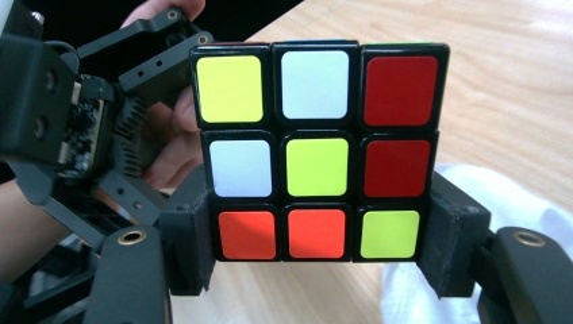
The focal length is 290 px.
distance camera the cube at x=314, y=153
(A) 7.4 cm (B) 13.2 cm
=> A
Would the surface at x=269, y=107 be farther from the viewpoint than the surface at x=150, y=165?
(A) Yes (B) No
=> B
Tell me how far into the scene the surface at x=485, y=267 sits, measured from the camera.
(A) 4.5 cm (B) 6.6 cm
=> B
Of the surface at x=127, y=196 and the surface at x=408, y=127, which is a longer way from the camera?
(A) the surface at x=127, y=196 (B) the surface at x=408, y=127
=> A
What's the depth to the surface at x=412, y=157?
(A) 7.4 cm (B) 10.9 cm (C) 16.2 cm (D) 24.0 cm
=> A
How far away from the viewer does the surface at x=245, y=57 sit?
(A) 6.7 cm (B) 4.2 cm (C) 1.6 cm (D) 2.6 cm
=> A
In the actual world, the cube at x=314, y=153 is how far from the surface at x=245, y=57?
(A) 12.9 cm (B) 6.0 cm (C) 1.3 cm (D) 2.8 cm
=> D
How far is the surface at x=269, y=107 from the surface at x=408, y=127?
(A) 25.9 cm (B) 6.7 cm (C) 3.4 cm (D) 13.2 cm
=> C
